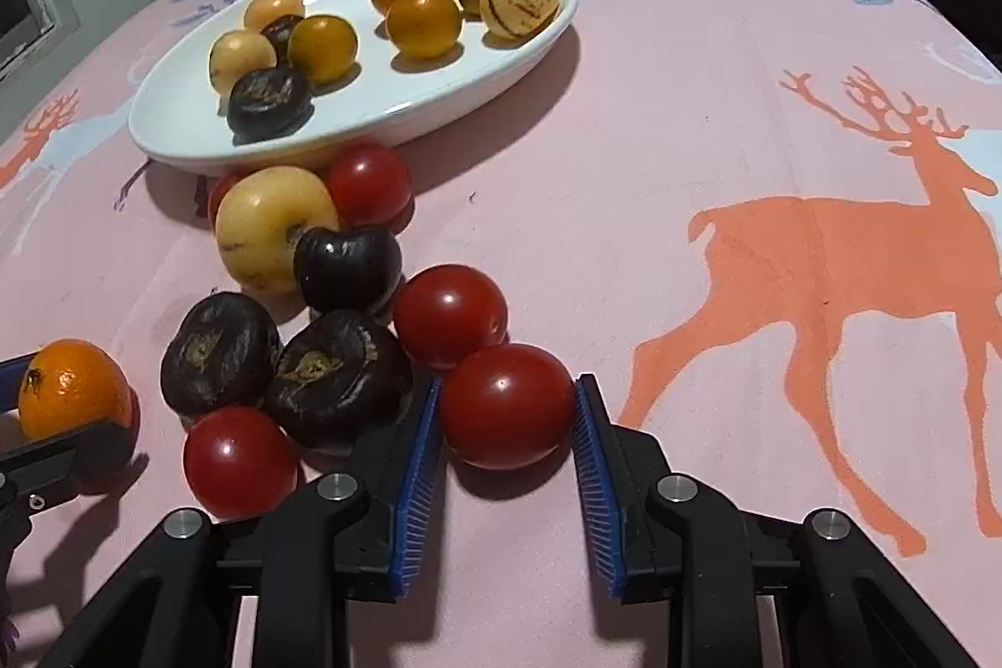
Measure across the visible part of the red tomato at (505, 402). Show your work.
Actual size ≈ 2.8 cm
Edges: (494, 347), (520, 467)
Size in the image = √((520 - 494)² + (467 - 347)²) = 123 px
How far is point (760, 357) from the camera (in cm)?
13.3
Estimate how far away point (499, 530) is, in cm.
11.2
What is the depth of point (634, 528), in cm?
7.2
